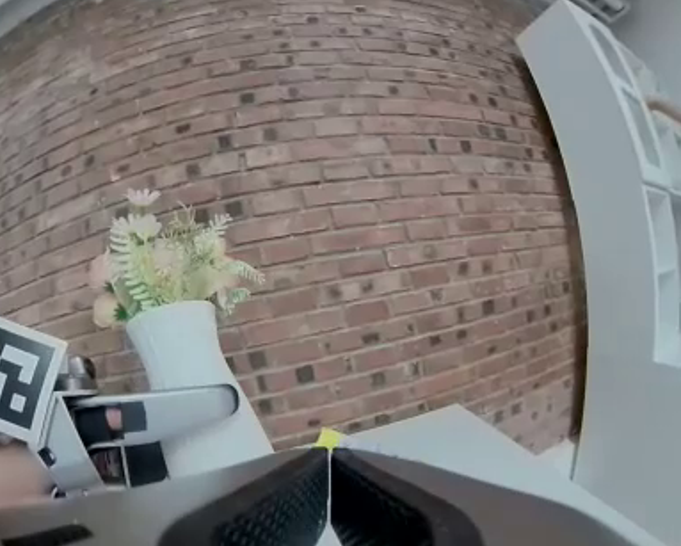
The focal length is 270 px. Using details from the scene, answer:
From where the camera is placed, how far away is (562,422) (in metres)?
0.754

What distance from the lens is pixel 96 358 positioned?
49.9 centimetres

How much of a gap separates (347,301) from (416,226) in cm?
26.1

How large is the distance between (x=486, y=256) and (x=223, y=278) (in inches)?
28.07

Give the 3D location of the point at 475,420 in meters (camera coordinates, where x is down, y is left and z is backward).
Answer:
(0.331, -0.319, -0.525)

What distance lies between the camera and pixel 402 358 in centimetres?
64.4

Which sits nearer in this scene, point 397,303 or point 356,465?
point 356,465

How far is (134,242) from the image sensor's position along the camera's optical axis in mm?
188

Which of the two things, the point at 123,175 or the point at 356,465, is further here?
the point at 123,175

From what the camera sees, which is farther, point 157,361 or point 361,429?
point 361,429

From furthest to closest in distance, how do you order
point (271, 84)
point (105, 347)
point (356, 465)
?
point (271, 84) → point (105, 347) → point (356, 465)

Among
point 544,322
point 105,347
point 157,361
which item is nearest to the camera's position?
point 157,361

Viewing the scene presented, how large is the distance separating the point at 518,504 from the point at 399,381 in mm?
632

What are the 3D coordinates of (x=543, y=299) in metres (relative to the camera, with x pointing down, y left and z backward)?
(0.064, -0.653, -0.752)

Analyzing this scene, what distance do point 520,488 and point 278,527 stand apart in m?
0.463

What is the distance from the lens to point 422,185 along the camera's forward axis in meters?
0.692

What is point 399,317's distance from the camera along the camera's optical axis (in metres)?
0.650

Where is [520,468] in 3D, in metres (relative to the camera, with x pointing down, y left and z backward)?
(0.323, -0.317, -0.337)

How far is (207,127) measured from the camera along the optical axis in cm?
60.0

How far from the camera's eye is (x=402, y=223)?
67.2cm

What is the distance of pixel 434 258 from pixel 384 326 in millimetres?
219

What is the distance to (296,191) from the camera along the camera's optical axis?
0.628m

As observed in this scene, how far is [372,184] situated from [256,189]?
0.277 meters
